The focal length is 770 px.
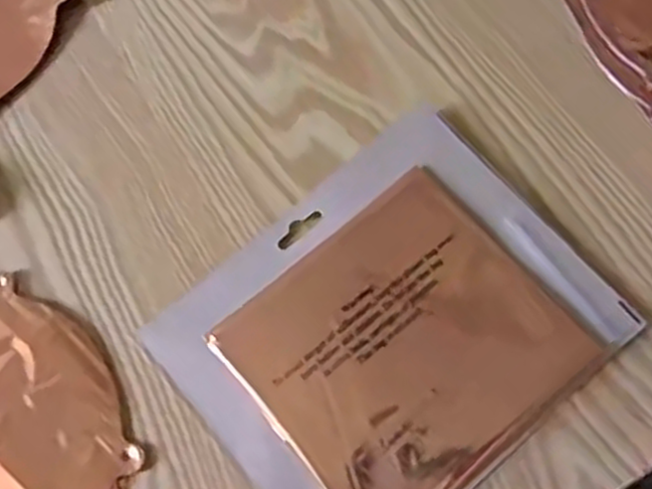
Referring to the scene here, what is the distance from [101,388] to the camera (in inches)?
14.94

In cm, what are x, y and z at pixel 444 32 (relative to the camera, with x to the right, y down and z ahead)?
(6.9, -12.3, 44.9)

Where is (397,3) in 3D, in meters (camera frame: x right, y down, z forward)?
(0.042, -0.142, 0.459)

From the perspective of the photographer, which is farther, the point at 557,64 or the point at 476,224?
the point at 557,64

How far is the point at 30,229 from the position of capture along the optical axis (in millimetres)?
415

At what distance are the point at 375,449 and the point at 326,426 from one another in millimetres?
26

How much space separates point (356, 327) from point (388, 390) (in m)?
0.034

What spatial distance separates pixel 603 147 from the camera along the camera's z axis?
0.417 meters

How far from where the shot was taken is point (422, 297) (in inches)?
14.96

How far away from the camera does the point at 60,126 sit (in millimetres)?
437

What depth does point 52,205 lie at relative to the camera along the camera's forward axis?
0.421 metres

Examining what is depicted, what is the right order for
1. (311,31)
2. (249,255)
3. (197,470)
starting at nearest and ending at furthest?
(197,470)
(249,255)
(311,31)

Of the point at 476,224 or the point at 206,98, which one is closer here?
the point at 476,224

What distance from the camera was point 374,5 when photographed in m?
0.457

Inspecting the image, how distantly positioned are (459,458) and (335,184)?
0.503ft

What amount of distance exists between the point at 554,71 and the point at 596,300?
13.7cm

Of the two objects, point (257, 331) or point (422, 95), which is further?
point (422, 95)

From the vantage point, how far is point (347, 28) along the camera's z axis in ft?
1.485

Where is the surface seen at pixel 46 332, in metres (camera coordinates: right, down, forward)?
(-0.139, 0.044, 0.390)

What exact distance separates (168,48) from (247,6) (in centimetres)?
5.3

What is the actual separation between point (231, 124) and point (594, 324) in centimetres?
22.0

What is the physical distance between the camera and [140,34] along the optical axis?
456mm

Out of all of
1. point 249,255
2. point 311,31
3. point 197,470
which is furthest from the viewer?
point 311,31
